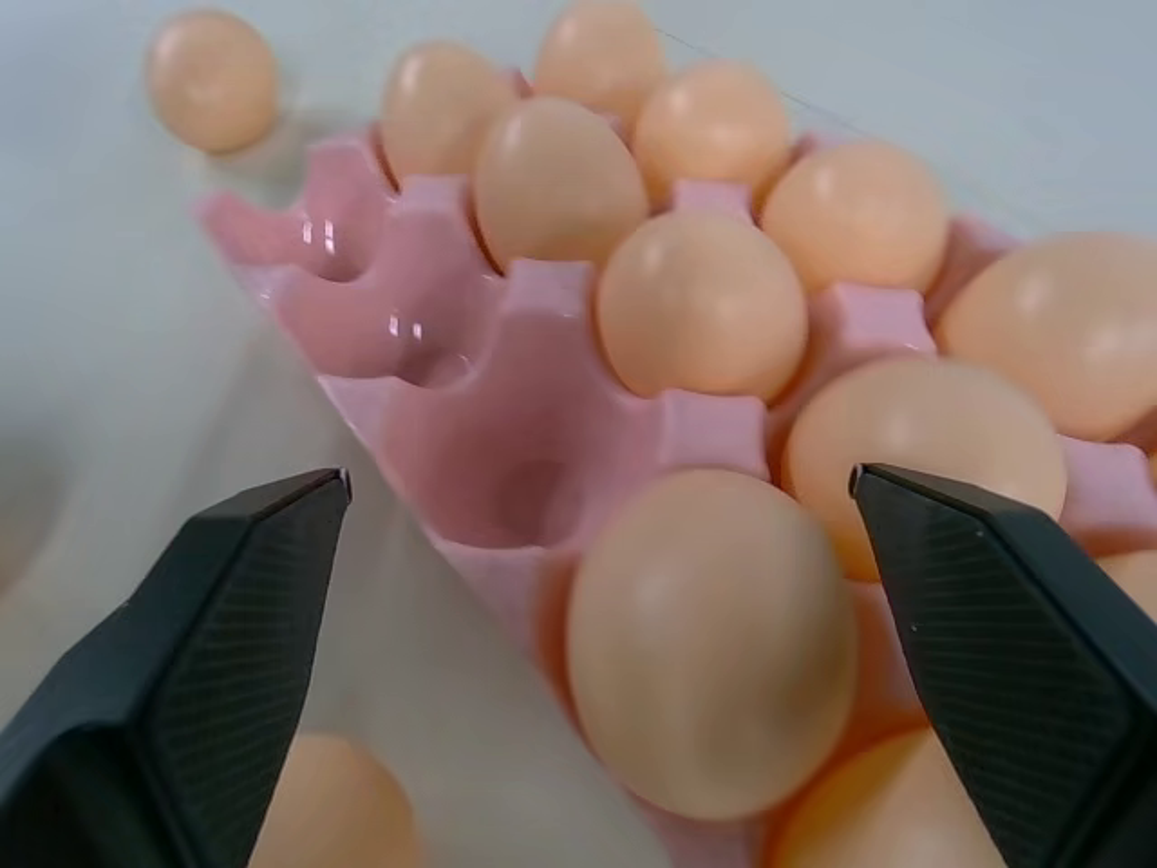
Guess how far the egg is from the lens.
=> Its depth is about 3 in.
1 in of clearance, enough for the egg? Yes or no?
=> No
